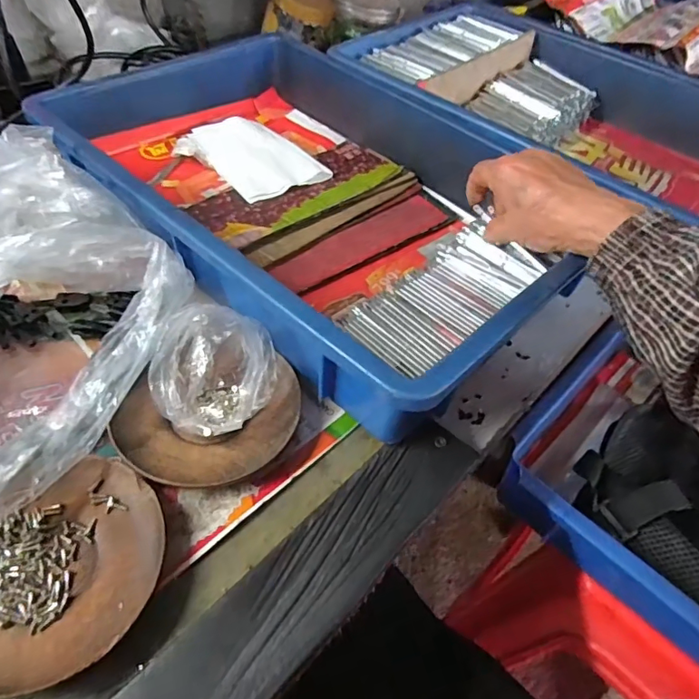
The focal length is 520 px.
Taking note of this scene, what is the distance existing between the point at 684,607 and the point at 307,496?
0.269m

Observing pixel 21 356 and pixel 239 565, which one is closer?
pixel 239 565

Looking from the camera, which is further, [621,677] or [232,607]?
[621,677]

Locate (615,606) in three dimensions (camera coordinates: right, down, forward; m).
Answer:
(0.215, 0.208, 0.423)

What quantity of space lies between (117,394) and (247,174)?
26.1 centimetres

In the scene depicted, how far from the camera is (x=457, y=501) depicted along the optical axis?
1007 mm

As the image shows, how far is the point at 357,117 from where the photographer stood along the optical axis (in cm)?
55.5

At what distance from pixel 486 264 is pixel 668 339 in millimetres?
176

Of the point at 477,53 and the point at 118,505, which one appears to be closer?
the point at 118,505

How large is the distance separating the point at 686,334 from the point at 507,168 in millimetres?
170

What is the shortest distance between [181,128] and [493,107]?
0.349m

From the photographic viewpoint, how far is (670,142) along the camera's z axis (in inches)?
24.96

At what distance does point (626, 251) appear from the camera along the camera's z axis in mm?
318

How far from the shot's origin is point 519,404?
37.3 cm

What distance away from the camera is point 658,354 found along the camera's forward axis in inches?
12.16

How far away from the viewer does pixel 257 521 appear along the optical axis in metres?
0.302

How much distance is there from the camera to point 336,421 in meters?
0.347

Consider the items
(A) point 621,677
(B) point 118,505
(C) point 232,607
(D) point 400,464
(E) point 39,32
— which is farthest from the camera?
(E) point 39,32

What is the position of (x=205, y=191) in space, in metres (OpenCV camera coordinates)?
(-0.135, -0.147, 0.488)

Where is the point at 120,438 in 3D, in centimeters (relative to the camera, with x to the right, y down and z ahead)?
(-13.8, 5.4, 31.5)

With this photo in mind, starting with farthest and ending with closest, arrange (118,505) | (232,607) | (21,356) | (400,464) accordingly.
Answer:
(21,356)
(400,464)
(118,505)
(232,607)

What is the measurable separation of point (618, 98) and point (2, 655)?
773 millimetres

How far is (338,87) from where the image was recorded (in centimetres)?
54.9
